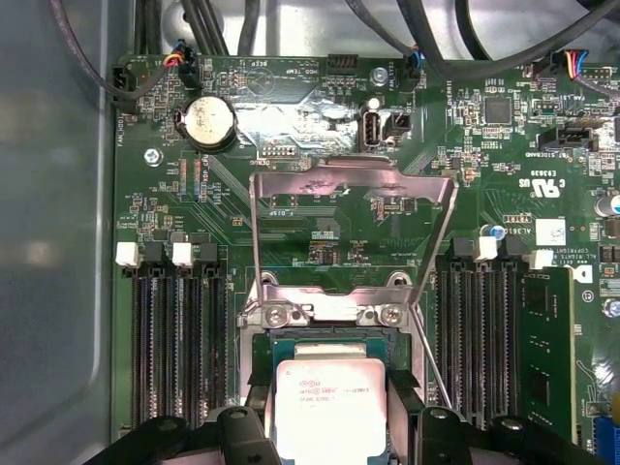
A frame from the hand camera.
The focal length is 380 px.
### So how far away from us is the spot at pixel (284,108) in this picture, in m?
0.165

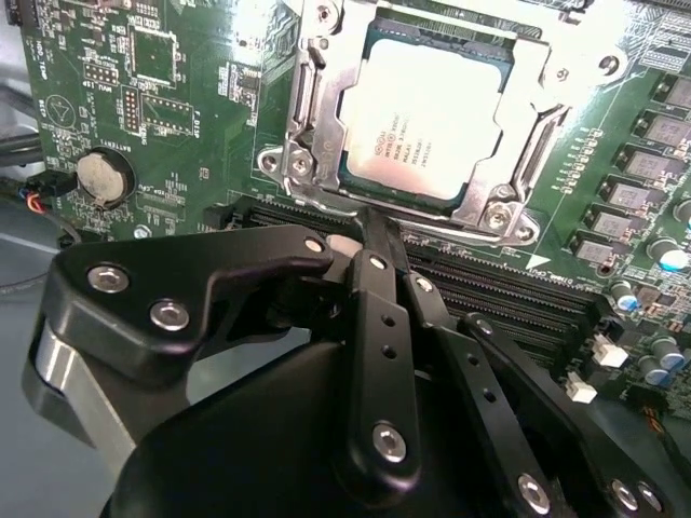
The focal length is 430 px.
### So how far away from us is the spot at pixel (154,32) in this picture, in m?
0.143

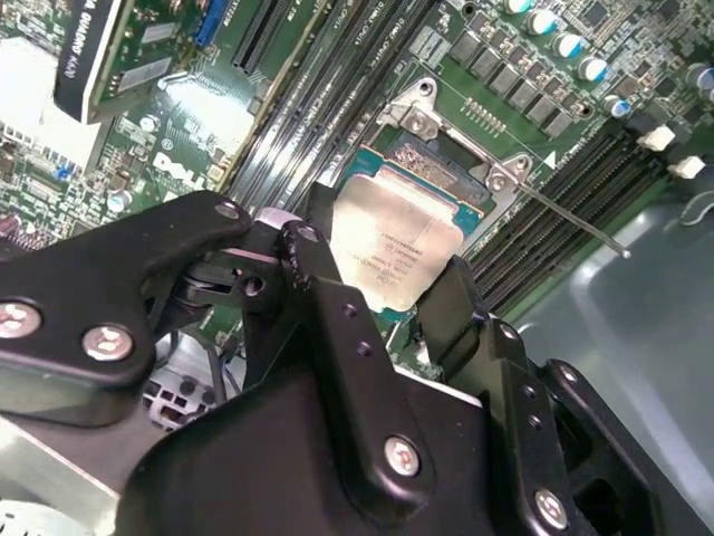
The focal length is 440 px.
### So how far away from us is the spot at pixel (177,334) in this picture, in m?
0.286

